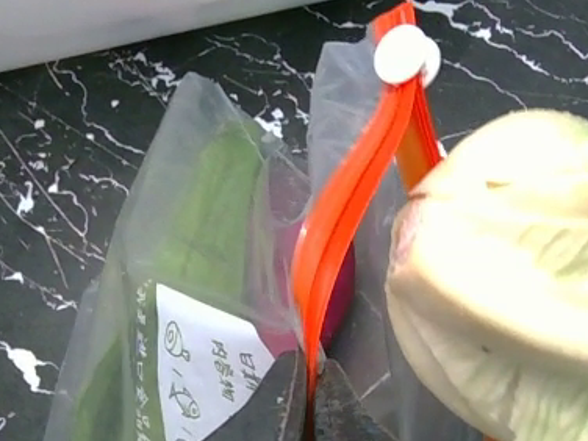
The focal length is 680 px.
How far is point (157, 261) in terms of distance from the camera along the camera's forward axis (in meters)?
0.379

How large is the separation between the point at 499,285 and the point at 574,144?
0.039 metres

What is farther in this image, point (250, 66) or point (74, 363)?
point (250, 66)

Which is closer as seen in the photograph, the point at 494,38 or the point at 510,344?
the point at 510,344

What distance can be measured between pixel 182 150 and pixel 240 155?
35 millimetres

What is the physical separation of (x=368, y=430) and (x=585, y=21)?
39.5 cm

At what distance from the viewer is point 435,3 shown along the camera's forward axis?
1.441ft

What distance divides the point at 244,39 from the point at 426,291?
1.055 ft

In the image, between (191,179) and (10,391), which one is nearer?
(10,391)

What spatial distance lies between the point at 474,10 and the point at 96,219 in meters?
0.266

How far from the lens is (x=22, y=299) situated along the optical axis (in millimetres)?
381

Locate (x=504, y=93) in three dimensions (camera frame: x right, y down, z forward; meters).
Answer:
(0.125, -0.075, 0.405)

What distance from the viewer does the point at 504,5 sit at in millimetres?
433

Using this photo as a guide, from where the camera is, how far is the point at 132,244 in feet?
1.268

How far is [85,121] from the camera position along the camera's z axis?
0.430 m

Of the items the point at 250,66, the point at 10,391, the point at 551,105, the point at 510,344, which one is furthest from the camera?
the point at 250,66

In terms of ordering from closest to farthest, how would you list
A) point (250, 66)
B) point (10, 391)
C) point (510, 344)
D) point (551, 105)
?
point (510, 344) → point (10, 391) → point (551, 105) → point (250, 66)

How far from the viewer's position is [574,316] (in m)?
0.148

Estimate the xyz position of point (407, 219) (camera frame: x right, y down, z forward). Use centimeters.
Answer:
(2.8, 0.0, 16.9)

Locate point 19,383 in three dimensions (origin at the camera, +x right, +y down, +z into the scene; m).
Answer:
(-0.146, 0.088, 0.359)

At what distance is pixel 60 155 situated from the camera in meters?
0.421

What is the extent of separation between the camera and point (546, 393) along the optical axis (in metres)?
0.154

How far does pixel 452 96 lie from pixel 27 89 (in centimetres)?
26.7
